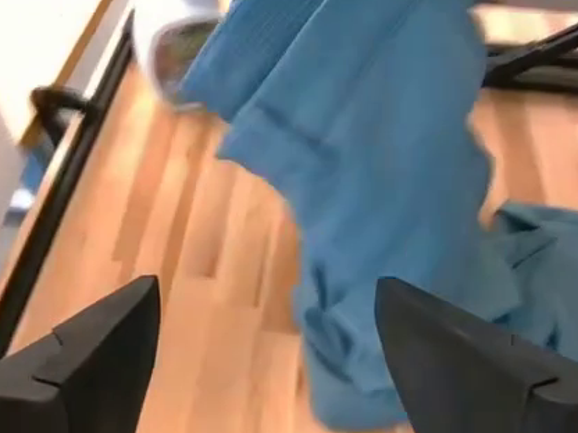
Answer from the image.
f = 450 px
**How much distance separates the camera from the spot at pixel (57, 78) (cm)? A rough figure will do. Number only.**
61

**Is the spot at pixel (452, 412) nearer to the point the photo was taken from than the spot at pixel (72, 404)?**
no

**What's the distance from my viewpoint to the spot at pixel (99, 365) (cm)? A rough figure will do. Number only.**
6

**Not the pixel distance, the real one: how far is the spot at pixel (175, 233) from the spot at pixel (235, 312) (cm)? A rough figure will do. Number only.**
11

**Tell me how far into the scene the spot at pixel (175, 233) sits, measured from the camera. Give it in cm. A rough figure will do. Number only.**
49

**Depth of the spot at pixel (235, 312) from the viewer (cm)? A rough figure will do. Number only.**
45

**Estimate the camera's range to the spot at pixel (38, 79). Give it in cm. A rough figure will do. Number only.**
60

